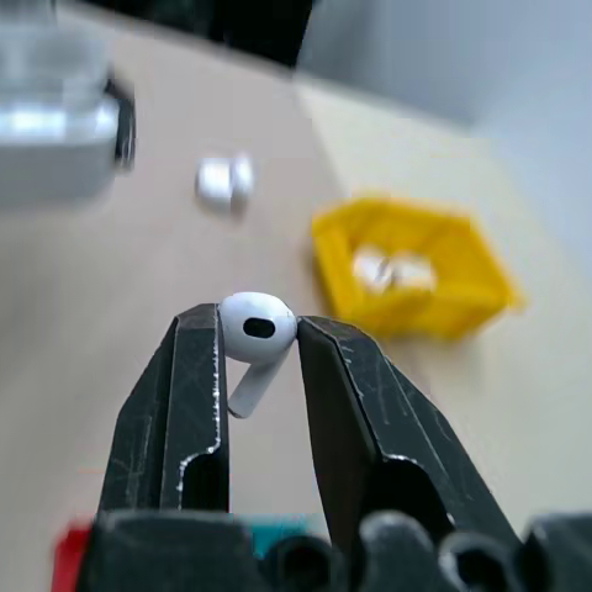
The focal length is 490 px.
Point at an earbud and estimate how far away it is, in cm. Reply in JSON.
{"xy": [259, 326], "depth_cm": 9.9}
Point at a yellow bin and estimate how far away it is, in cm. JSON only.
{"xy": [390, 233], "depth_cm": 46.8}
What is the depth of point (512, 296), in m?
0.414
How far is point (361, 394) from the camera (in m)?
0.066
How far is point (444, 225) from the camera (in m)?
0.470
